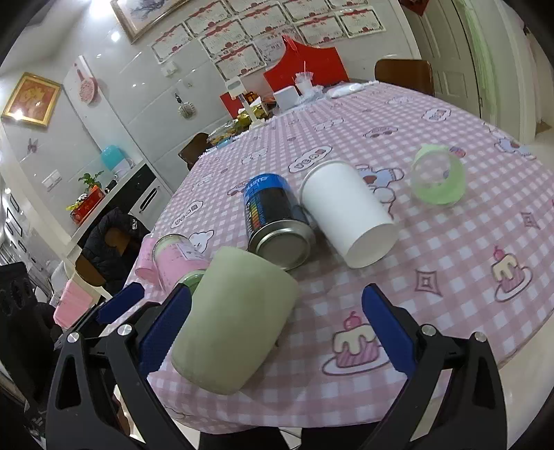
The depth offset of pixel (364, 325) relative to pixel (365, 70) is -85.1 centimetres.
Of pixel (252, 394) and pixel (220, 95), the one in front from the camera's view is pixel (252, 394).
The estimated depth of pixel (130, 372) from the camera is 4.4 centimetres.
